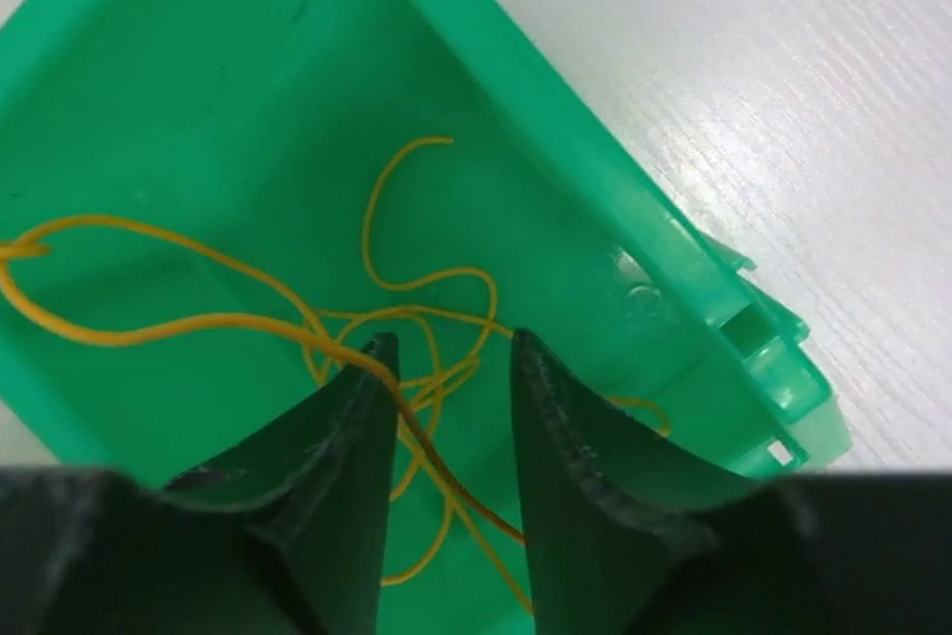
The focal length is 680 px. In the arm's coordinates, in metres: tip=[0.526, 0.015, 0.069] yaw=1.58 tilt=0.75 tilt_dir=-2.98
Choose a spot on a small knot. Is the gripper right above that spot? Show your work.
Small knot: pixel (3, 251)
Where the gripper would land: (472, 297)
Gap right in the picture ≈ -0.087 m
Gap up in the picture ≈ 0.021 m
Picture right, in the arm's axes = (cos(yaw), sin(yaw)) = (cos(1.58), sin(1.58)) = (-0.009, 1.000)
Picture up, in the arm's axes = (-sin(yaw), cos(yaw)) = (-1.000, -0.009)
Move = gap right × picture right + gap up × picture up = -0.087 × (-0.009, 1.000) + 0.021 × (-1.000, -0.009) = (-0.020, -0.087) m
New position = tip + move = (0.526, 0.015) + (-0.020, -0.087) = (0.506, -0.072) m
Distance to move = √((-0.020)² + (-0.087)²) = 0.089 m
Lined up (within 0.02 m)? 0.089 ≥ 0.02, so no
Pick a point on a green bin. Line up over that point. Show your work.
Green bin: pixel (259, 30)
Where the gripper would land: (472, 297)
Gap right in the picture ≈ -0.051 m
Gap up in the picture ≈ 0.070 m
Picture right, in the arm's axes = (cos(yaw), sin(yaw)) = (cos(1.58), sin(1.58)) = (-0.009, 1.000)
Picture up, in the arm's axes = (-sin(yaw), cos(yaw)) = (-1.000, -0.009)
Move = gap right × picture right + gap up × picture up = -0.051 × (-0.009, 1.000) + 0.070 × (-1.000, -0.009) = (-0.070, -0.052) m
New position = tip + move = (0.526, 0.015) + (-0.070, -0.052) = (0.456, -0.037) m
Distance to move = √((-0.070)² + (-0.052)²) = 0.087 m
Lined up already (within 0.02 m)? 0.087 ≥ 0.02, so no
